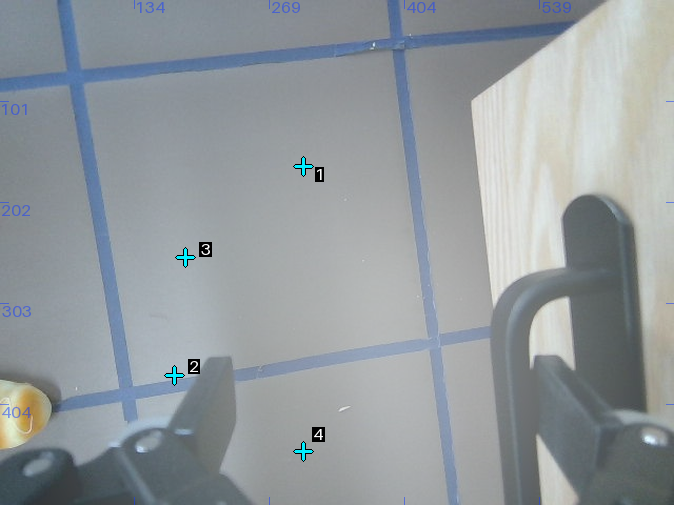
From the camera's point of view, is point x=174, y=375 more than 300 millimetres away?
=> Yes
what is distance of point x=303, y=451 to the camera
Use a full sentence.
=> The camera is separated from point x=303, y=451 by 384 millimetres.
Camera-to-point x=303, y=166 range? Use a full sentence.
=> Point x=303, y=166 has a depth from the camera of 374 millimetres.
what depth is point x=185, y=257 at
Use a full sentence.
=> The depth of point x=185, y=257 is 368 millimetres.
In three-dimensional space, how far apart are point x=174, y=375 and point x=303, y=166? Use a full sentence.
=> From point x=174, y=375 to point x=303, y=166 it is 185 millimetres.
